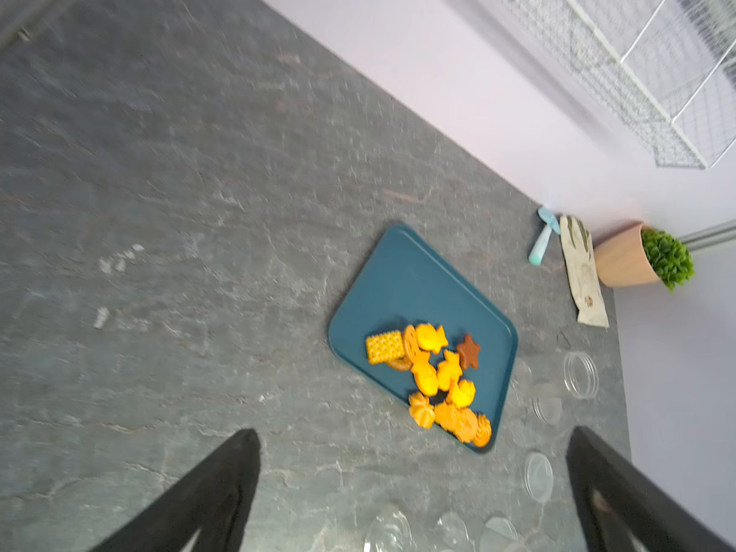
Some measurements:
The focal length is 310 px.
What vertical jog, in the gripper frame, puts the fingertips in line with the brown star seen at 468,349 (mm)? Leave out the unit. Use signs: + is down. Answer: 227
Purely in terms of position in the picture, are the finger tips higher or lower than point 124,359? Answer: lower
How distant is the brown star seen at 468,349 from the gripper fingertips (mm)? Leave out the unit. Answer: 397
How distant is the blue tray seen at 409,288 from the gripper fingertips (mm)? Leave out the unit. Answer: 375
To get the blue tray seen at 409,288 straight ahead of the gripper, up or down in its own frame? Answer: down
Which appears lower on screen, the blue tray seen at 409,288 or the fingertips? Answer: the fingertips
